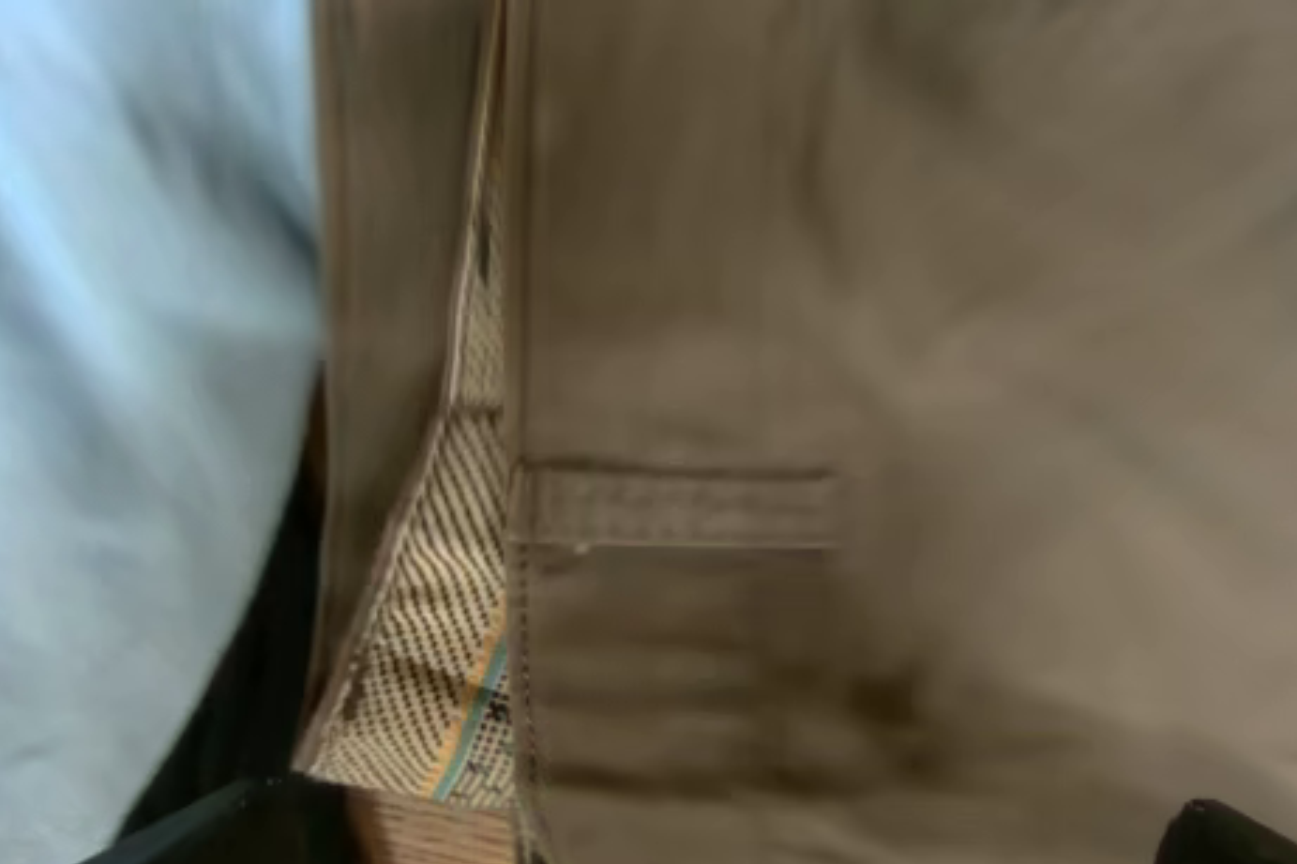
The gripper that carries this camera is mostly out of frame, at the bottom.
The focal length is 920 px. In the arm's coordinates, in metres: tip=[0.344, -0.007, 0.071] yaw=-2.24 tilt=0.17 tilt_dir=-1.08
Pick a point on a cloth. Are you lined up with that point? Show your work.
Cloth: at (77, 251)
Where the gripper would land: (702, 570)
Error right in the image ≈ -0.089 m
Error up in the image ≈ 0.057 m
Image right, in the arm's axes = (cos(yaw), sin(yaw)) = (cos(-2.24), sin(-2.24)) = (-0.620, -0.784)
Image up, in the arm's axes = (-sin(yaw), cos(yaw)) = (0.784, -0.620)
Move = error right * image right + error up * image up = -0.089 * (-0.620, -0.784) + 0.057 * (0.784, -0.620) = (0.100, 0.034) m
Goal = tip + move = (0.344, -0.007) + (0.100, 0.034) = (0.444, 0.027) m
Length of the move = sqrt(0.100^2 + 0.034^2) = 0.106 m
Lined up (within 0.02 m)? 0.106 >= 0.02, so no
